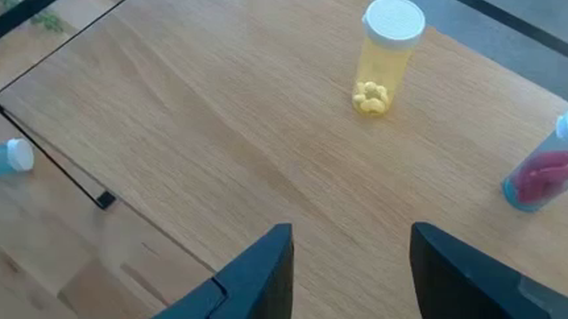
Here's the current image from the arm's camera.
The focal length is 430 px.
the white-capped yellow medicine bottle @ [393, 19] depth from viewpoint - 18.6 cm
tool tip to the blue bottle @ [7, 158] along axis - 23.0 cm
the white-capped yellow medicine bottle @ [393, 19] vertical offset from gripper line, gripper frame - 5.1 cm up
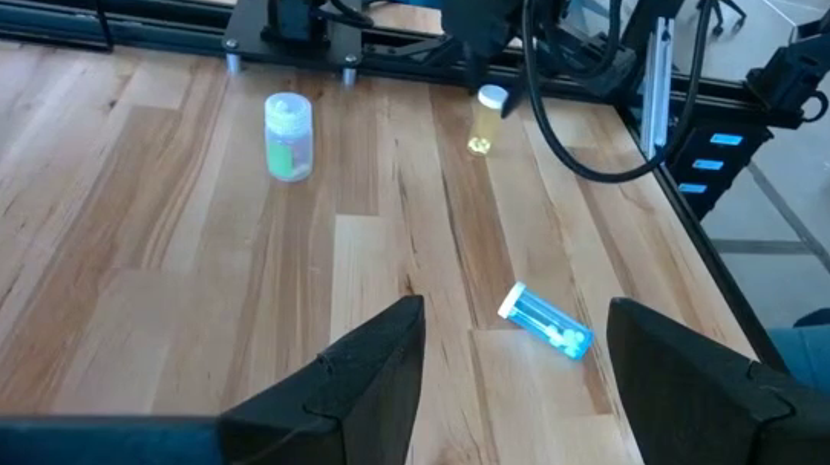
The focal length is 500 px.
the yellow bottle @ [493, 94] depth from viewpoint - 42.6 cm
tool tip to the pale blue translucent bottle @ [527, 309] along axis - 19.8 cm
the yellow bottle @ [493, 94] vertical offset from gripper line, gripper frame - 2.4 cm up
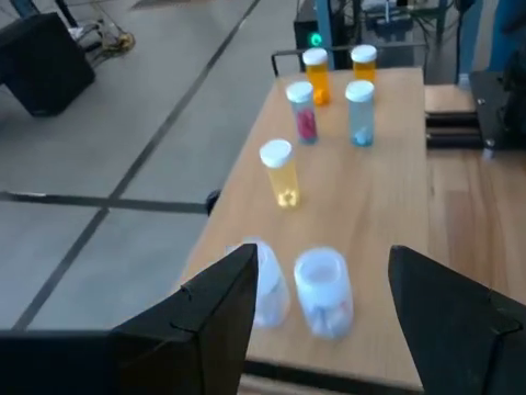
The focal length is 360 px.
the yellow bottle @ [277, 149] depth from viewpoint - 28.6 cm
